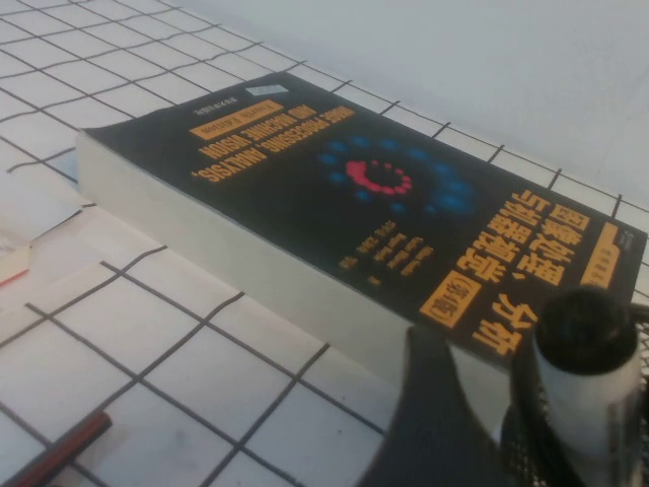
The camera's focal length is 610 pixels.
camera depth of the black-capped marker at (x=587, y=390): 101 millimeters.
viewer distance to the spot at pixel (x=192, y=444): 221 millimeters.
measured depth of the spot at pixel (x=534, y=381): 114 millimeters.
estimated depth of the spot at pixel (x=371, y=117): 414 millimeters.
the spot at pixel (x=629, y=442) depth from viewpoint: 111 millimeters.
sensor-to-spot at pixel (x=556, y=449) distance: 117 millimeters.
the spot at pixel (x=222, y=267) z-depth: 293 millimeters.
